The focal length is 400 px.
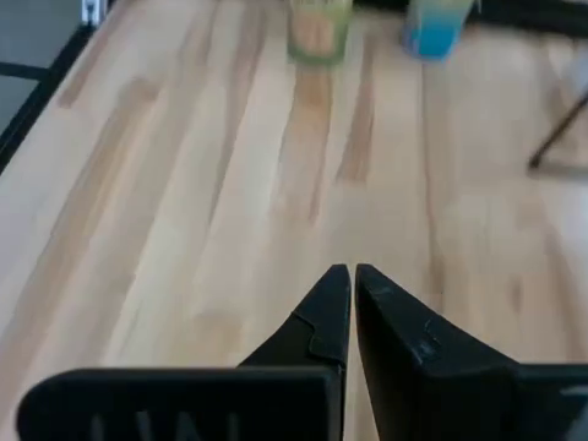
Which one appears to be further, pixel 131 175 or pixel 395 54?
pixel 395 54

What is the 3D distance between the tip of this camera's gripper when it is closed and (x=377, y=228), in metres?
0.241

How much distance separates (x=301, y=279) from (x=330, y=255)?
32 mm

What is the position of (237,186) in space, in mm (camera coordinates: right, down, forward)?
(-50, -30, 360)

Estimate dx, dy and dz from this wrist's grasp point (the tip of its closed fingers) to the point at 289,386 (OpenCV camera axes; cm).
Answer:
(-1.8, -0.4, -7.3)

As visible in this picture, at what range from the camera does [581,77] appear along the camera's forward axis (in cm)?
45.0

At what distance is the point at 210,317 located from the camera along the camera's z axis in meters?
0.299

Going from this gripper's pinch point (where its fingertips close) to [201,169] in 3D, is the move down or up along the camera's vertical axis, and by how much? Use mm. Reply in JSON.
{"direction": "up", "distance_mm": 64}

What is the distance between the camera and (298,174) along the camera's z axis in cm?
36.9

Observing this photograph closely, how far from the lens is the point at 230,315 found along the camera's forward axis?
11.83 inches

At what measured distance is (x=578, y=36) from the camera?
0.490 m

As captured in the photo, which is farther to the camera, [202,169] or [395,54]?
[395,54]

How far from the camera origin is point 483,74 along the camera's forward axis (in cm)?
45.3

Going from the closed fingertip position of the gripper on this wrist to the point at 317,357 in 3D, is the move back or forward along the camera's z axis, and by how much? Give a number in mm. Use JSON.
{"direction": "back", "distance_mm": 47}

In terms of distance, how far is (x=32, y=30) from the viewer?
65.13 inches

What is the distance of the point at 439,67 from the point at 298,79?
16.8 cm

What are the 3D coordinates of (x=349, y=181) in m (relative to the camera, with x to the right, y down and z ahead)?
(0.052, -0.035, 0.367)

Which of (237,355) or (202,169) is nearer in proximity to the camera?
(237,355)

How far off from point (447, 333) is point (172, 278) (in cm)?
27.5

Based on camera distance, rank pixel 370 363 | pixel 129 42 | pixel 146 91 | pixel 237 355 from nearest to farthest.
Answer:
pixel 370 363 < pixel 237 355 < pixel 146 91 < pixel 129 42

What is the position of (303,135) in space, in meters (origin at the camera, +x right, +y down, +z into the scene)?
(0.010, -0.083, 0.394)

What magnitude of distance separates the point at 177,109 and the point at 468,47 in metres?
0.355

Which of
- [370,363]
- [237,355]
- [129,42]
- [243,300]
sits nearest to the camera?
[370,363]

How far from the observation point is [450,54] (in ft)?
1.539

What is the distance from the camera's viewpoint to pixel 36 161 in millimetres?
365

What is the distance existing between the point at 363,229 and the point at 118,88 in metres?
0.284

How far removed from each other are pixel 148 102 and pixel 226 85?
0.258ft
